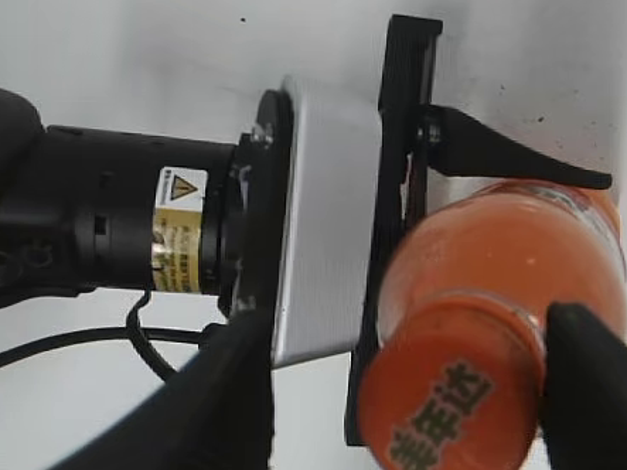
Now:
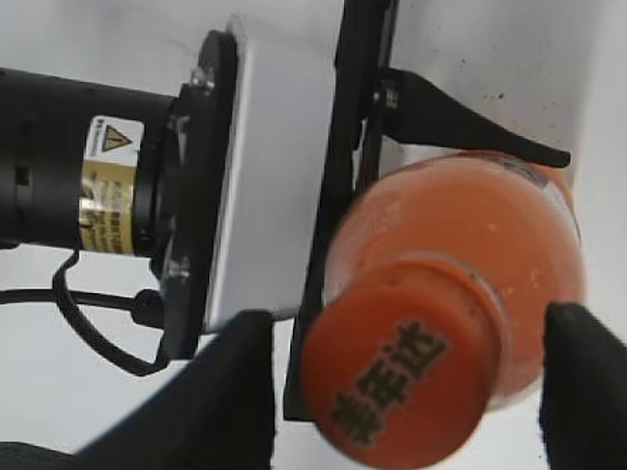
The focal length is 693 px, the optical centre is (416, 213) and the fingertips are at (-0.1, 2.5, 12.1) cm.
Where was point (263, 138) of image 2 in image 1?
[319, 185]
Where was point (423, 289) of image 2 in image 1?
[468, 330]
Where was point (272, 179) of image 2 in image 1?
[328, 222]
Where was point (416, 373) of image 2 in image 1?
[465, 411]
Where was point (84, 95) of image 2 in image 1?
[153, 148]
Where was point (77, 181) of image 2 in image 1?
[149, 228]
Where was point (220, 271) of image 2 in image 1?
[284, 309]
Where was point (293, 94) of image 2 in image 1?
[345, 143]
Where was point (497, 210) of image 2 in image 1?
[536, 244]
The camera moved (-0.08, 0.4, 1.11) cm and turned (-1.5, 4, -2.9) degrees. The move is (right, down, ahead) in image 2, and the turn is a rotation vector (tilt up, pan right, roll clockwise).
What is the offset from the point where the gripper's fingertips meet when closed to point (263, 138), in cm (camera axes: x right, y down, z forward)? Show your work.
Same point in image 1: (319, 185)
Lens distortion: small
With the camera's turn undone = (319, 185) rotated by (1.5, -4, 2.9) degrees = (271, 160)
Parallax in y = 160 - 138 = 22 px
Pixels from centre = 160 - 213 = -53 px
Depth = (focal length * move down - pixels from centre * move ahead) / parallax = (693 * 0.4 - (-53) * 1.11) / 22 = (277.2 - (-58.83)) / 22 = 336.03 / 22 = 15.3 cm
Right of the camera = (x - centre x) * depth / focal length = (263 - 416) * 15.3 / 693 = -3.4 cm
Down from the camera = (y - centre y) * depth / focal length = (138 - 213) * 15.3 / 693 = -1.7 cm
Offset = (right, down, depth) - fingertips = (-3.4, -1.7, 15.3) - (-0.1, 2.5, 12.1) = (-3.3, -4.2, 3.2) cm
Between the fingers? no
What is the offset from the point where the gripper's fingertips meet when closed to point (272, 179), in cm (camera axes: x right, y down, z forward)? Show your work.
Same point in image 1: (328, 222)
Lens distortion: small
With the camera's turn undone = (328, 222) rotated by (1.5, -4, 2.9) degrees = (278, 198)
Parallax in y = 198 - 179 = 19 px
Pixels from centre = 198 - 213 = -15 px
Depth = (focal length * move down - pixels from centre * move ahead) / parallax = (693 * 0.4 - (-15) * 1.11) / 19 = (277.2 - (-16.65)) / 19 = 293.85 / 19 = 15.5 cm
Right of the camera = (x - centre x) * depth / focal length = (272 - 416) * 15.5 / 693 = -3.2 cm
Down from the camera = (y - centre y) * depth / focal length = (179 - 213) * 15.5 / 693 = -0.8 cm
Offset = (right, down, depth) - fingertips = (-3.2, -0.8, 15.5) - (-0.1, 2.5, 12.1) = (-3.1, -3.3, 3.4) cm
Between the fingers? no
